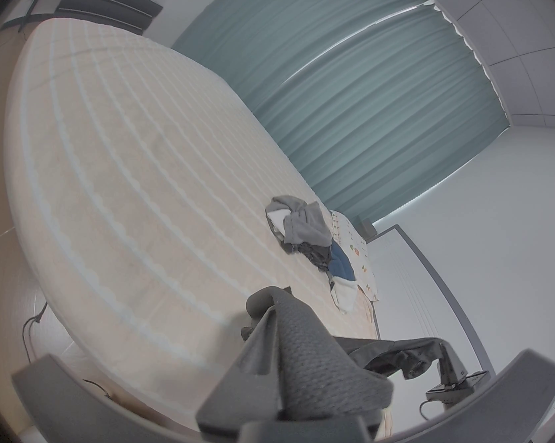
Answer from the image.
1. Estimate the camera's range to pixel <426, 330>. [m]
approximately 0.536 m
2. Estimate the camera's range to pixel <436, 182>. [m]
approximately 1.337 m
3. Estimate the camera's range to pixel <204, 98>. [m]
approximately 0.665 m
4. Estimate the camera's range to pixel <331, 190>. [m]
approximately 1.692 m
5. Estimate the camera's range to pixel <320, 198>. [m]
approximately 1.757 m
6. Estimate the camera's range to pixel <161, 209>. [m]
approximately 0.272 m
